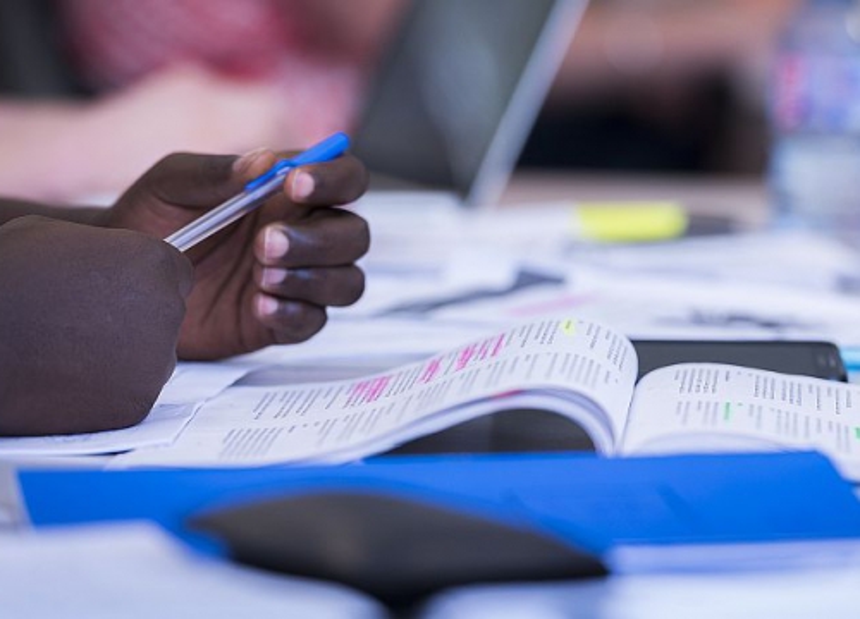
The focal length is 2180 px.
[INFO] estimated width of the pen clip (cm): 0.5
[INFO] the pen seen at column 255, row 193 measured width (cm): 0.9
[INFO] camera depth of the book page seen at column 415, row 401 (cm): 73.1
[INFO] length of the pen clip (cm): 4.5
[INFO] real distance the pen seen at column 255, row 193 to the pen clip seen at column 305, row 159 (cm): 2.9
